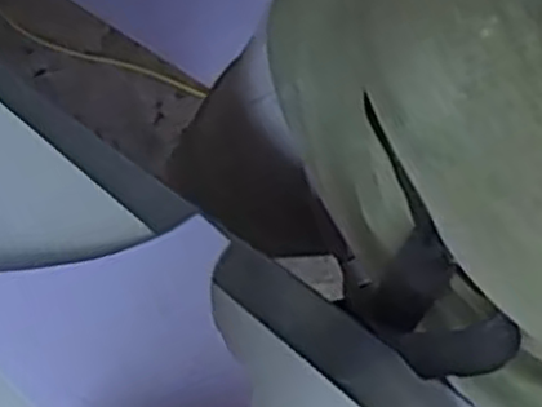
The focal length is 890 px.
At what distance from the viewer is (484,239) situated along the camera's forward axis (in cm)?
32.5

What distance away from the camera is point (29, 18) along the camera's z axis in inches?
52.29

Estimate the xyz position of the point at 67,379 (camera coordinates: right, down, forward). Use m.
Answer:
(-0.105, 0.090, 0.460)

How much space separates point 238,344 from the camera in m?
0.482

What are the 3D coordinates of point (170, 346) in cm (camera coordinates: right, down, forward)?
(-5.3, 7.5, 47.4)

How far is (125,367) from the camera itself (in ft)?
1.534

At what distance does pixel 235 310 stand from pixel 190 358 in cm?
3.7

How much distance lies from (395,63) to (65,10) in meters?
1.102

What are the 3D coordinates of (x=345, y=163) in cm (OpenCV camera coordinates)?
(3.6, -2.0, 45.1)

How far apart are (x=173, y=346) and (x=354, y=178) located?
13.0cm

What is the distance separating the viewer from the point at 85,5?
1.355 metres

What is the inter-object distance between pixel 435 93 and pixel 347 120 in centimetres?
11.6

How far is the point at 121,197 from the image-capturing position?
0.502 meters

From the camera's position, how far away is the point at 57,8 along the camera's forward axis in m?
1.345

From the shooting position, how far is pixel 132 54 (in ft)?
4.486

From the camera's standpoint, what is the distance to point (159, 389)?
46.6cm
